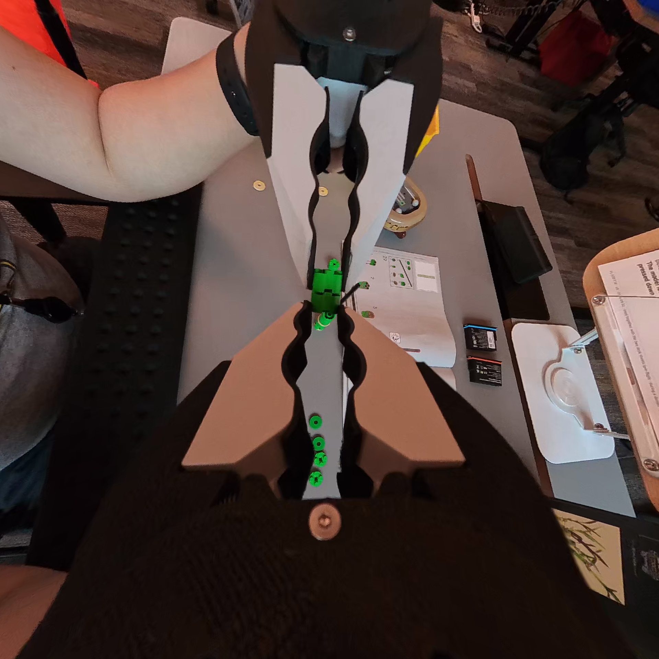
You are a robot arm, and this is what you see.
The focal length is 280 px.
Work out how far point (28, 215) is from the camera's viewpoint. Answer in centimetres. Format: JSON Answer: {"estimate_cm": 47.7}
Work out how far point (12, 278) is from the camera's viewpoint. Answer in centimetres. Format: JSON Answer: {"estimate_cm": 28.8}
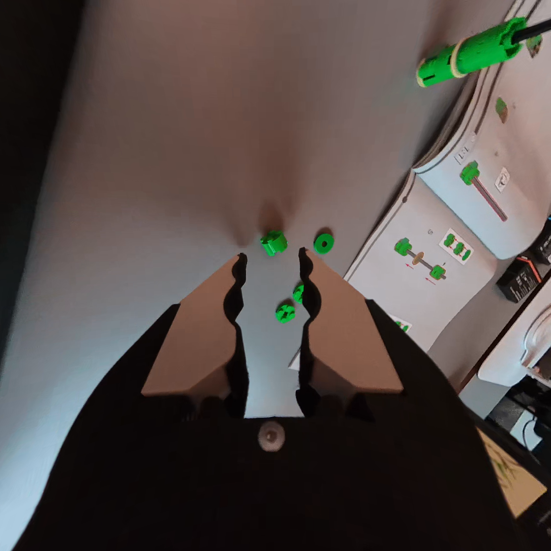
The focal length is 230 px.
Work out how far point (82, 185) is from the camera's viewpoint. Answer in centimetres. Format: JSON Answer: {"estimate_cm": 11.7}
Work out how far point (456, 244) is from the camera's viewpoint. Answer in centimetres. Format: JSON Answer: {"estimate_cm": 22.0}
